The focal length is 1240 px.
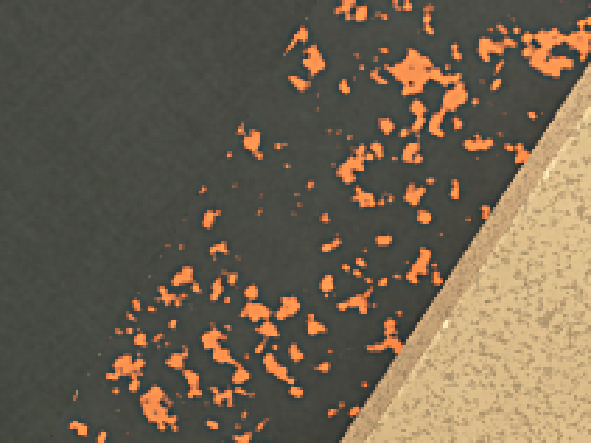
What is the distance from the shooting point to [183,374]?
0.307 m

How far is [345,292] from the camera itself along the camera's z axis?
295 mm

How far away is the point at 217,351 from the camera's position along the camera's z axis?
0.304m

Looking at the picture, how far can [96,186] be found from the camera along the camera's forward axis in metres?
0.294
